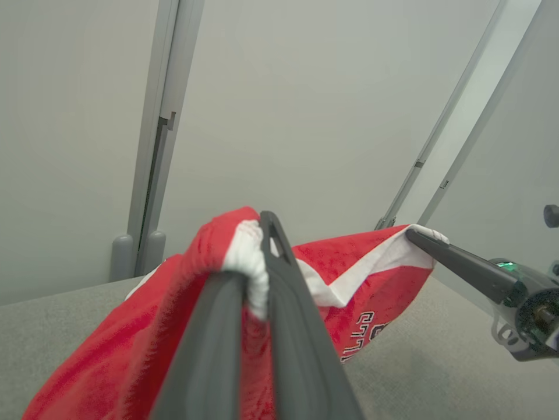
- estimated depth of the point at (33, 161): 384mm
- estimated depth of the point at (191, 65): 458mm
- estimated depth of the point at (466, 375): 380mm
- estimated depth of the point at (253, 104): 561mm
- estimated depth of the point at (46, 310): 260mm
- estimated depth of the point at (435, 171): 1097mm
